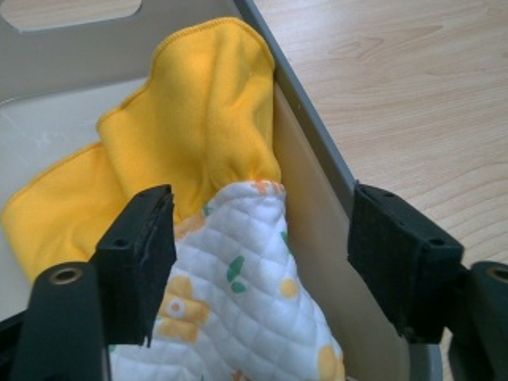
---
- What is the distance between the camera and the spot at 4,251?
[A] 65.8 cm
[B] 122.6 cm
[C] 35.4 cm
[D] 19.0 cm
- [D] 19.0 cm
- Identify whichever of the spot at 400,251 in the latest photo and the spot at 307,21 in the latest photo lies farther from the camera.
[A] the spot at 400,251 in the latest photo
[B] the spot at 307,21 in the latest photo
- [B] the spot at 307,21 in the latest photo
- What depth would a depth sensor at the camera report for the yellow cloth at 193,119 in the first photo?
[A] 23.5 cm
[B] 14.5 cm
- [B] 14.5 cm
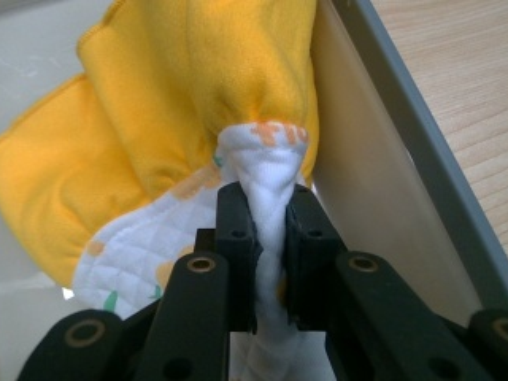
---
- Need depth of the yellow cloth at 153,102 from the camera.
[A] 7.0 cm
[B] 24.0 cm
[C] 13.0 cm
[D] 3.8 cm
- [C] 13.0 cm
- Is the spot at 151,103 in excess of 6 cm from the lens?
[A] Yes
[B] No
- [A] Yes
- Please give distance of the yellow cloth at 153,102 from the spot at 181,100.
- 2.6 cm.
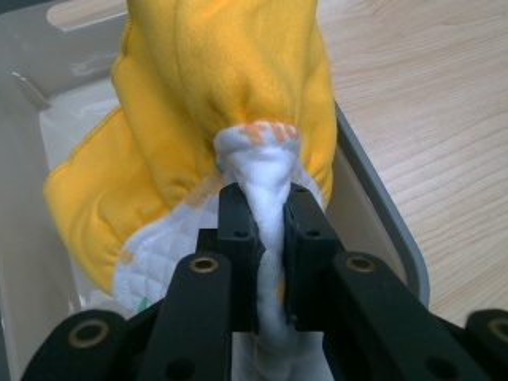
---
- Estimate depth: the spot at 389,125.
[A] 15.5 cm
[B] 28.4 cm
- [B] 28.4 cm
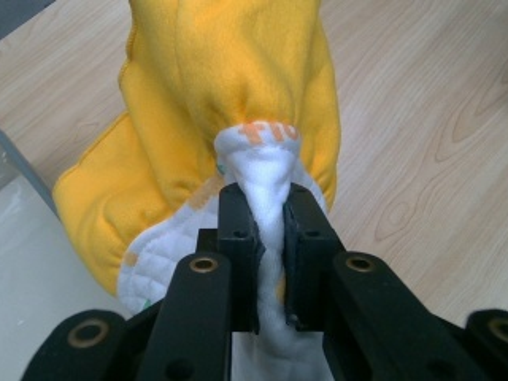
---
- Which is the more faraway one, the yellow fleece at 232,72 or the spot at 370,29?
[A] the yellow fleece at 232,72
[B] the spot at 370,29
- [B] the spot at 370,29
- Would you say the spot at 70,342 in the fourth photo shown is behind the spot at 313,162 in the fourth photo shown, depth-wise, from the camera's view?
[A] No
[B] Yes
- [A] No
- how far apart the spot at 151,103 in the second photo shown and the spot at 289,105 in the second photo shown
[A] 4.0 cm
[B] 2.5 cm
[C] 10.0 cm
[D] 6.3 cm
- [D] 6.3 cm
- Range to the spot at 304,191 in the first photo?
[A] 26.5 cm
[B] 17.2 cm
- [B] 17.2 cm
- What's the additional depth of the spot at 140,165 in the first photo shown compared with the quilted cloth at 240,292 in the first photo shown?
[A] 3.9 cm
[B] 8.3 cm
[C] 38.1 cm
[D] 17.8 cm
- [A] 3.9 cm
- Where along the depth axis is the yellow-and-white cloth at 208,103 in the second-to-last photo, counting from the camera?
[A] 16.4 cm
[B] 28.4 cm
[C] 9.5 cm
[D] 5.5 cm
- [C] 9.5 cm
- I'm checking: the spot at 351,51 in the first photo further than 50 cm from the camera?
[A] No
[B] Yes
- [A] No
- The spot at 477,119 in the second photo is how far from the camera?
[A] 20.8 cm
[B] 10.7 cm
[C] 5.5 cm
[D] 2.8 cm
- [A] 20.8 cm
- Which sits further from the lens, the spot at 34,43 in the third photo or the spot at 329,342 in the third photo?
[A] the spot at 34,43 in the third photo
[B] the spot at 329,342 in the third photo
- [A] the spot at 34,43 in the third photo
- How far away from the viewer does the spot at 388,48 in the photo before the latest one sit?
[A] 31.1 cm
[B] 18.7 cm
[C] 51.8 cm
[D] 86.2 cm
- [A] 31.1 cm
